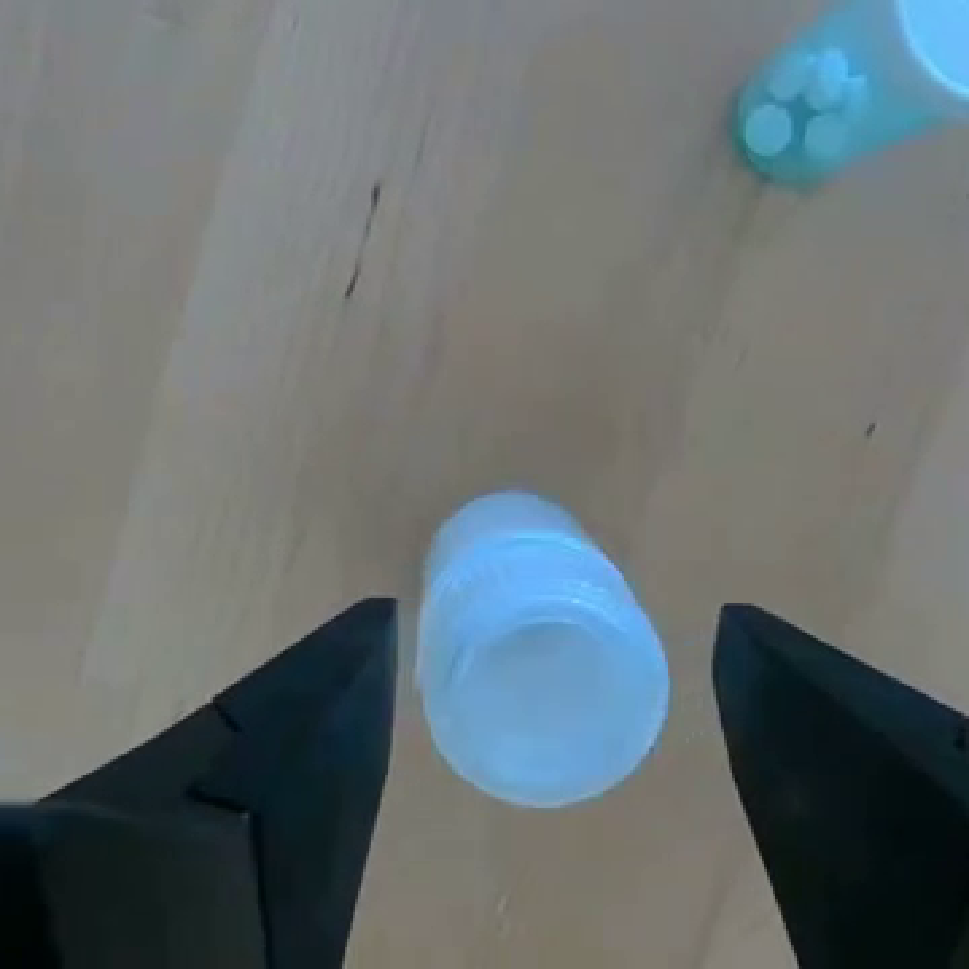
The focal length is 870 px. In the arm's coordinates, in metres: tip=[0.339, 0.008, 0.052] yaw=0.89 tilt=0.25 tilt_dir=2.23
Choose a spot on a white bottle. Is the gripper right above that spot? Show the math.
White bottle: at (542, 682)
Going straight down, the gripper lands at: (562, 643)
Offset right in the picture ≈ -0.003 m
Offset up in the picture ≈ -0.004 m
Picture right, in the arm's axes = (cos(yaw), sin(yaw)) = (cos(0.89), sin(0.89)) = (0.629, 0.777)
Picture up, in the arm's axes = (-sin(yaw), cos(yaw)) = (-0.777, 0.629)
Move = offset right · picture right + offset up · picture up = -0.003 · (0.629, 0.777) + (-0.004) · (-0.777, 0.629) = (0.001, -0.005) m
Target = tip + move = (0.339, 0.008) + (0.001, -0.005) = (0.340, 0.003) m
Length of the move = √(0.001² + (-0.005)²) = 0.005 m
Lined up (within 0.02 m)? 0.005 < 0.02, so yes
